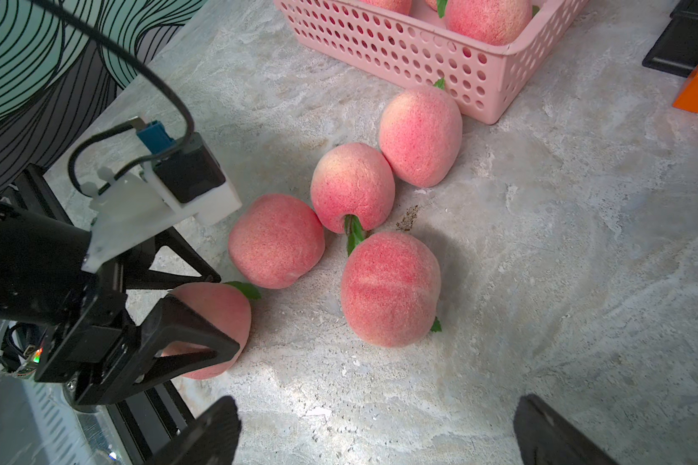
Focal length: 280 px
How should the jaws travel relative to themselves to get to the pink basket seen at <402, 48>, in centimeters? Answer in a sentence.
Move the gripper 2.9cm to the right, 12.9cm up and 26.8cm forward.
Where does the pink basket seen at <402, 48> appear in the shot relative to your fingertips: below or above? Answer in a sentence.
In the shot, the pink basket seen at <402, 48> is above the fingertips.
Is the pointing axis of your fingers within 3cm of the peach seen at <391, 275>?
yep
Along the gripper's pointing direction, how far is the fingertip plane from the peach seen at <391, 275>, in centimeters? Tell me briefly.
About 9.4cm.
